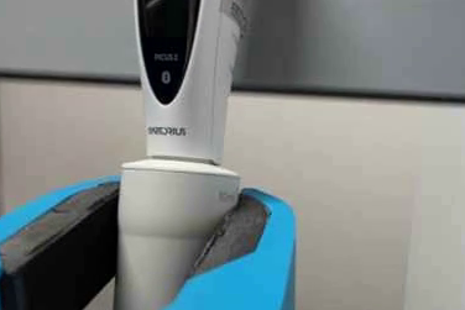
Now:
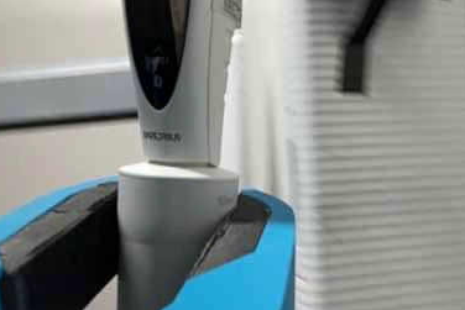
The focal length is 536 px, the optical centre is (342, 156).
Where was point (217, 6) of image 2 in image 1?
moved
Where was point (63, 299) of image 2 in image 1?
on the gripper
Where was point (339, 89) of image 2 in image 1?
out of view
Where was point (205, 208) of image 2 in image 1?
moved
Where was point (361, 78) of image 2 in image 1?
out of view
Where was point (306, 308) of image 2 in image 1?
out of view
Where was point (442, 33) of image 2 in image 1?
out of view
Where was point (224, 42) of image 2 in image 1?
moved
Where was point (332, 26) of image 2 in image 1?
out of view
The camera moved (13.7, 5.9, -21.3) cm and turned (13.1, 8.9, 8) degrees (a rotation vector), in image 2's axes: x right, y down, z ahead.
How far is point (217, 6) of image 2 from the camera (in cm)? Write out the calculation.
Same point in image 1: it moved, so can't triangulate
Estimated depth ≈ 11.9 cm
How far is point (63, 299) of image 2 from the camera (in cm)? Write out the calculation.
Same point in image 1: it moves with the camera, so can't triangulate
Estimated depth ≈ 9.9 cm
